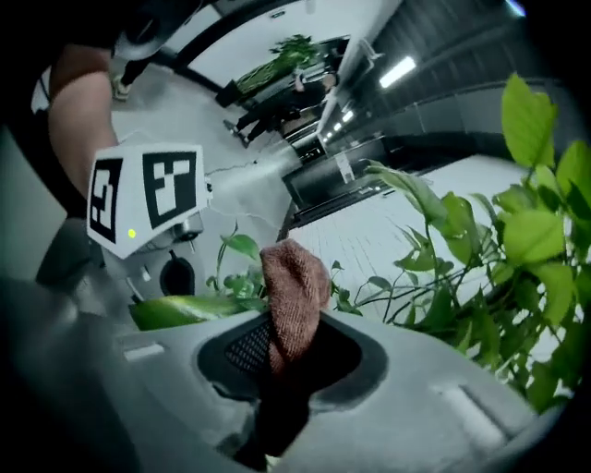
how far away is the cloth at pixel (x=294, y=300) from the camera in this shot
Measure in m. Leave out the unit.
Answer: 0.085
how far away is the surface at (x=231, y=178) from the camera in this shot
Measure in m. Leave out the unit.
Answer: 1.308
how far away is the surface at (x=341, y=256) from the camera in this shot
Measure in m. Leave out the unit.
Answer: 0.978
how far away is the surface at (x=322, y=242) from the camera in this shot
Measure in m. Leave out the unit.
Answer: 1.229
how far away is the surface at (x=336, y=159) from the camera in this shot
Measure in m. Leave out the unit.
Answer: 2.606
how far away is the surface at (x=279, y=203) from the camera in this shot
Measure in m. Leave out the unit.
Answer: 2.229
